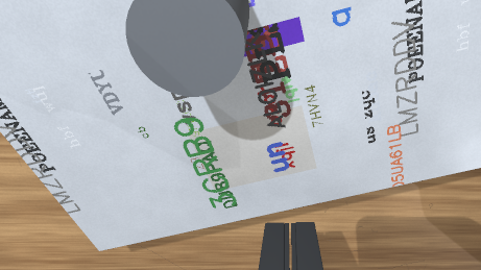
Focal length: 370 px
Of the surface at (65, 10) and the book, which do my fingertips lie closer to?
Looks like the book.
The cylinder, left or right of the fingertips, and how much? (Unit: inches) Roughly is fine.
Estimate: 1 inch left.
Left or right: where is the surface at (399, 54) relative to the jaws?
Easy: right.
